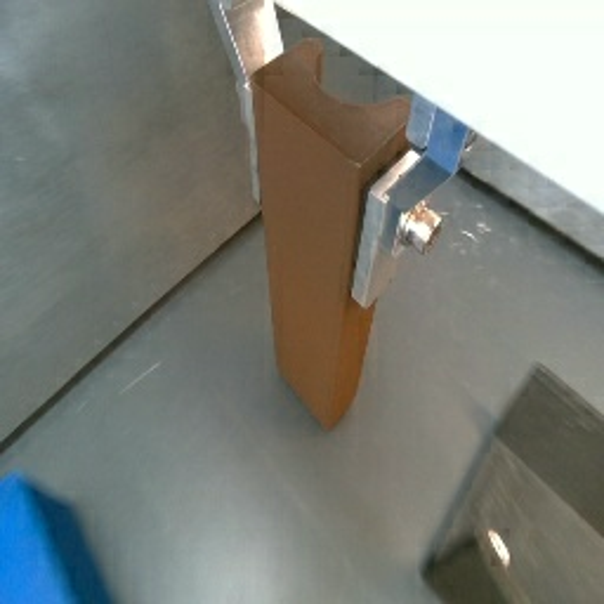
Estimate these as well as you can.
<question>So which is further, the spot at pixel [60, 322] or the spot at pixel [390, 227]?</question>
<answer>The spot at pixel [60, 322], by depth.</answer>
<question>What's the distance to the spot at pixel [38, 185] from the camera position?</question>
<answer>I'd say 22.3 centimetres.</answer>
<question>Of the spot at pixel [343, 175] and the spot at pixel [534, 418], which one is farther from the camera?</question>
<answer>The more distant is the spot at pixel [534, 418].</answer>
